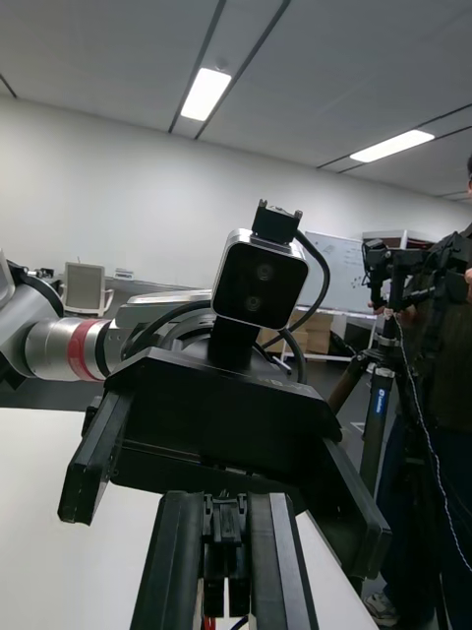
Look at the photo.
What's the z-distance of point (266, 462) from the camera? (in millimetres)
194 millimetres
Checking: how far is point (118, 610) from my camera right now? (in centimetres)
49.2 centimetres
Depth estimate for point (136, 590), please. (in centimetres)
52.8 centimetres
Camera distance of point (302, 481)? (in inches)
7.6 inches
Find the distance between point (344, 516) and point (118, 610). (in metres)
0.493 metres
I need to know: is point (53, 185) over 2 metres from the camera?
Yes
